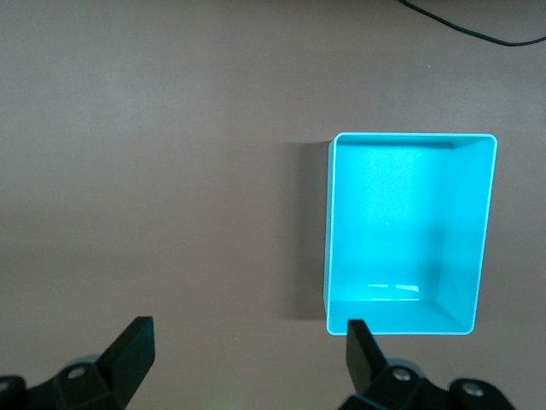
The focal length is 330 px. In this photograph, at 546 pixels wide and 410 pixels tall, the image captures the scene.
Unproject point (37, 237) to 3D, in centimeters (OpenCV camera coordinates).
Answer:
(-44.1, 5.7, 60.7)

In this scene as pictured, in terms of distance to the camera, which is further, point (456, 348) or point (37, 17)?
point (456, 348)

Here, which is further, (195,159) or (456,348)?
(456,348)

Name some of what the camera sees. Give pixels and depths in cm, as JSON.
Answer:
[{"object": "bin", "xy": [409, 236], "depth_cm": 61.4}]

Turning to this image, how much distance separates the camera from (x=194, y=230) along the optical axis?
60.7 cm

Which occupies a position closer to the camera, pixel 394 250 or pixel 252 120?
pixel 252 120

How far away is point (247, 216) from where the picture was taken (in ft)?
1.98

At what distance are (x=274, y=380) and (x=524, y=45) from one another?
762mm

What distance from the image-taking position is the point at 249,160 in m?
0.58

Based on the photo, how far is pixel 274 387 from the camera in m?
0.67

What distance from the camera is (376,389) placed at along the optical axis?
0.10m

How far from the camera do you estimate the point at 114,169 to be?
58.5cm

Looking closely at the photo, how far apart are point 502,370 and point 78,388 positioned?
2.683 ft

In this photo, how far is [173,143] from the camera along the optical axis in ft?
1.90

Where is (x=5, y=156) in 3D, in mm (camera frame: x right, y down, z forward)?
(-478, -88, 579)

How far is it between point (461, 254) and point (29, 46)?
2.669 feet

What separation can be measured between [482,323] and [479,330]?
1.7cm

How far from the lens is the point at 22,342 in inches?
25.40
